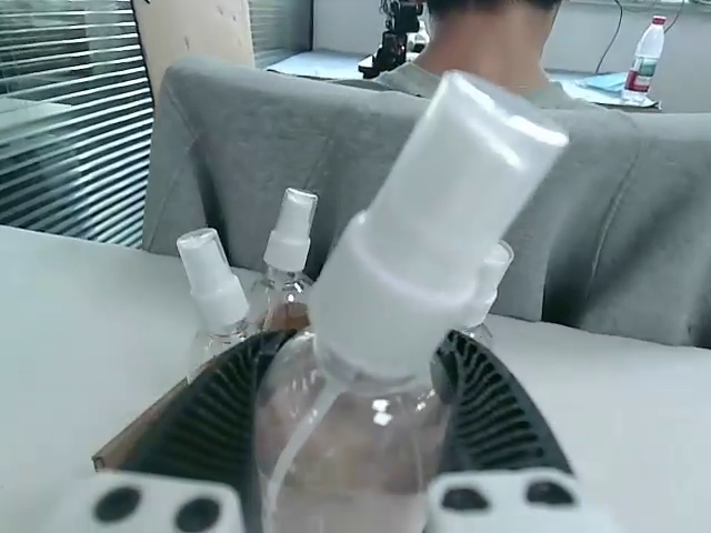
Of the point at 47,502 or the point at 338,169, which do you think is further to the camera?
the point at 338,169

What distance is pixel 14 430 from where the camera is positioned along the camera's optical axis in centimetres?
30.6

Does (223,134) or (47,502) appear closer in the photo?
(47,502)

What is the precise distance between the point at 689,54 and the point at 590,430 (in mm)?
1943

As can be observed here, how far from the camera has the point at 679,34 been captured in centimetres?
175.6

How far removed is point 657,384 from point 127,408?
391mm

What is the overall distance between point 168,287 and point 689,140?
1.429 ft

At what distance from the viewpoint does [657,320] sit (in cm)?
42.4

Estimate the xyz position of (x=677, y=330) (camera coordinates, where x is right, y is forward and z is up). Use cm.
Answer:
(26.5, 42.7, -5.4)

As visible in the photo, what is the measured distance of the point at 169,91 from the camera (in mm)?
413

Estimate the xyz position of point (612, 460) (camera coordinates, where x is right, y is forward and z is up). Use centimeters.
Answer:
(16.0, 32.5, -12.5)

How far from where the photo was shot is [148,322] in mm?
416

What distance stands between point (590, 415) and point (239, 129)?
1.138 feet

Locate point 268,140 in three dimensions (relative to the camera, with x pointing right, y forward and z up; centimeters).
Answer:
(-7.8, 40.4, 10.2)

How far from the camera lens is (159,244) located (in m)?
0.49

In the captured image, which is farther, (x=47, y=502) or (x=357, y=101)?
(x=357, y=101)

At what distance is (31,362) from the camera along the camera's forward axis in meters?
0.36

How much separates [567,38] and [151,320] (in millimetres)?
1883

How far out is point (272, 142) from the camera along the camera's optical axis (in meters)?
0.40

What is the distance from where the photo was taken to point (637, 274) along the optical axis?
404 millimetres
